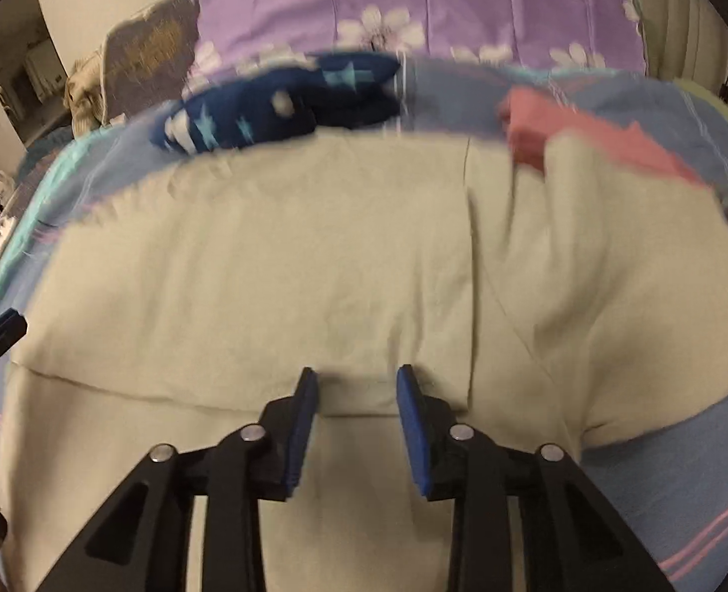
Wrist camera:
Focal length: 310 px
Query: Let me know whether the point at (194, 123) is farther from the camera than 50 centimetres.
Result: no
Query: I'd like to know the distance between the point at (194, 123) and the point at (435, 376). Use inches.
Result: 15.7 inches
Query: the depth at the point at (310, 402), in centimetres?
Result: 9.8 centimetres
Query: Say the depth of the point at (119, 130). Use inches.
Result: 18.8 inches
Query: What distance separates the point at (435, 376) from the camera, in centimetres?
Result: 10.6 centimetres
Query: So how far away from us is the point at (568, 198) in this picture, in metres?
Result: 0.120 metres
